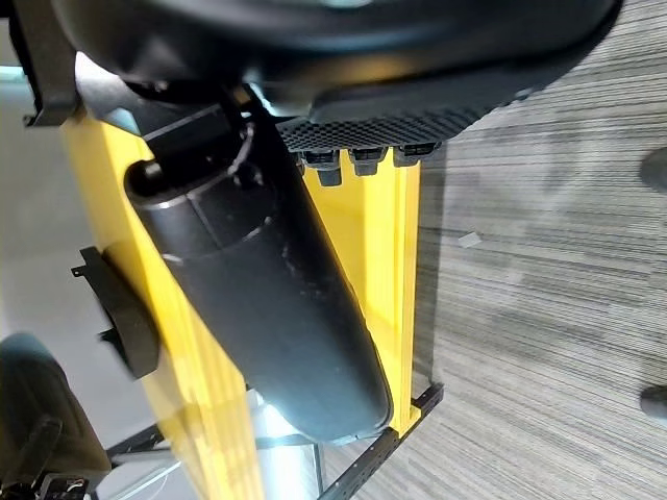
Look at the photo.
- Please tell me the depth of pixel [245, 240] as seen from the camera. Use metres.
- About 0.062 metres
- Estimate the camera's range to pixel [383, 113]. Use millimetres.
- About 65 millimetres
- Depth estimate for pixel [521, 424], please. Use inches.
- About 28.8 inches
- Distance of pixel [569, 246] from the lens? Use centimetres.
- About 59.2 centimetres
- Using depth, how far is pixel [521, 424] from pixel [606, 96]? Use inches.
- About 27.1 inches
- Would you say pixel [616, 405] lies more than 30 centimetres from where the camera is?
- Yes
